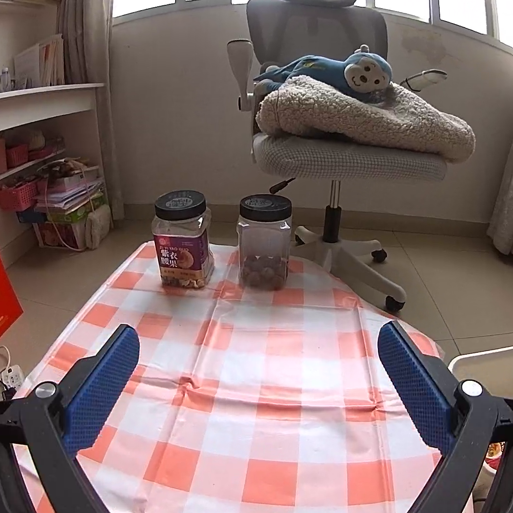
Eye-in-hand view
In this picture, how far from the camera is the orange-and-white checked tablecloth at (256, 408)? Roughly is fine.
It's about 33 cm away.
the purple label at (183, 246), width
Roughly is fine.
It's about 10 cm across.
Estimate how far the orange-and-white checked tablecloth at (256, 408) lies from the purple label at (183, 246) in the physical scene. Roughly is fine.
Roughly 30 cm.
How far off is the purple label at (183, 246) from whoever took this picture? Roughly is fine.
About 51 cm.
